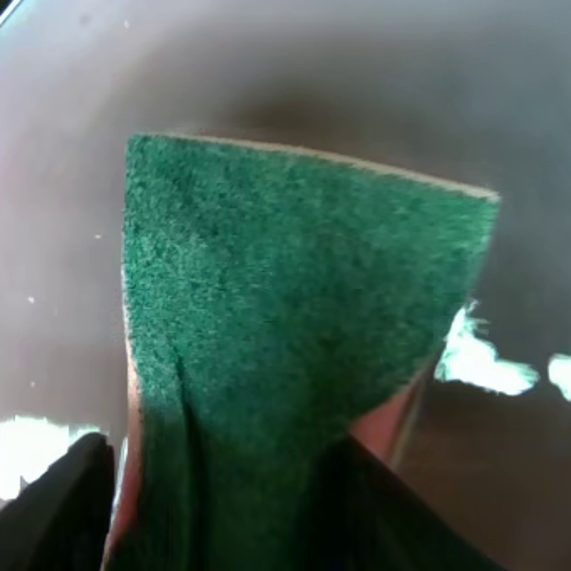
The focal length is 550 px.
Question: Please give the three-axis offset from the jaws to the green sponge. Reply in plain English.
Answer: 1.3 cm right, 4.1 cm up and 0.0 cm back in the hand's frame.

